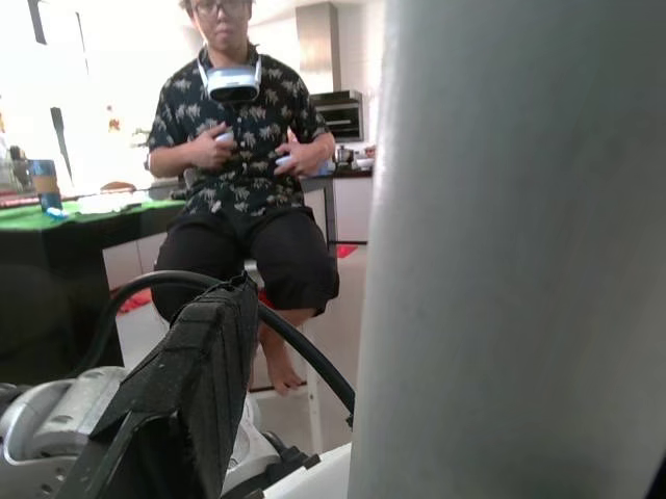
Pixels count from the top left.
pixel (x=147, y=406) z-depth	6 centimeters
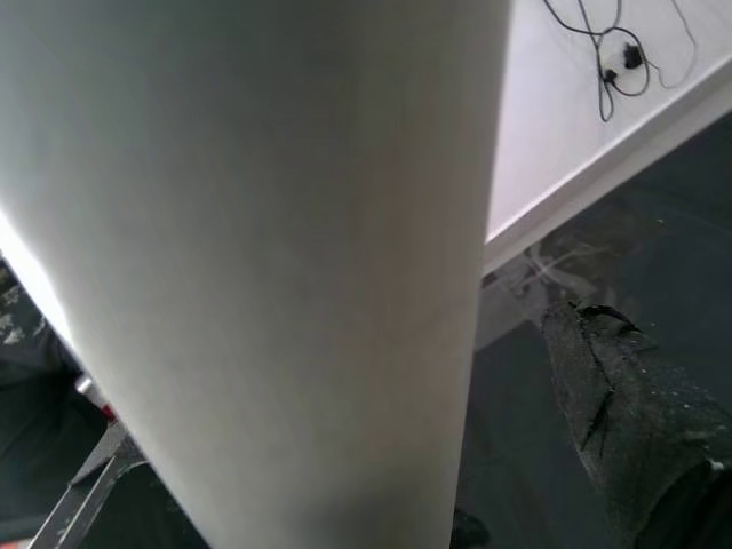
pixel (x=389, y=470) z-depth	6 centimeters
